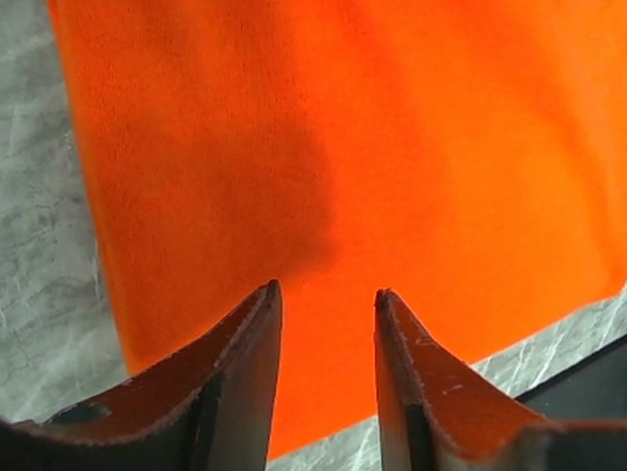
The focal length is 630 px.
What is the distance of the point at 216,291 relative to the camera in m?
0.176

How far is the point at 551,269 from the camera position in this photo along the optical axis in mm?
252

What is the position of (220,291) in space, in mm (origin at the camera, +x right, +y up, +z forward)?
(-26, -16, 177)

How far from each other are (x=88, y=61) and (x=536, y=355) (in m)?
0.249

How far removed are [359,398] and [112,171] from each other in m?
0.118

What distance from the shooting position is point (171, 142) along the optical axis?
0.511 ft

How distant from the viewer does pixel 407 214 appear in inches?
7.92

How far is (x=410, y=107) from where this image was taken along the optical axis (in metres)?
0.186

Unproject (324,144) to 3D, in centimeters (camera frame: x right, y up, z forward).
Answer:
(0.3, 2.6, 17.7)

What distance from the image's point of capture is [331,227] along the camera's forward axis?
188 mm

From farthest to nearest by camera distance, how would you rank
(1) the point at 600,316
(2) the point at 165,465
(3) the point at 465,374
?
(1) the point at 600,316, (3) the point at 465,374, (2) the point at 165,465

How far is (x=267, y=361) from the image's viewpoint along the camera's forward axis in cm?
12.3

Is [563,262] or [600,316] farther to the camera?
[600,316]

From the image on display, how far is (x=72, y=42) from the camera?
0.455ft

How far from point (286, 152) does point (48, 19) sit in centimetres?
6.5

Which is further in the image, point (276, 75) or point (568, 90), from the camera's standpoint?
point (568, 90)

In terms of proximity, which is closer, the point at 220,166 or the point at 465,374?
the point at 465,374

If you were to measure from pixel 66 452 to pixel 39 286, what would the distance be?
128mm

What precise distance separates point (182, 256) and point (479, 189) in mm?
104

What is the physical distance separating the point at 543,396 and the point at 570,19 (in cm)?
19.8

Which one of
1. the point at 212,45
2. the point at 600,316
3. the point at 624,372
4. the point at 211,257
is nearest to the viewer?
the point at 212,45

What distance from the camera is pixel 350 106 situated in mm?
176

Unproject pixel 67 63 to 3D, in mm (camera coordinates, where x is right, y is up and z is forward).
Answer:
(-54, 38, 140)
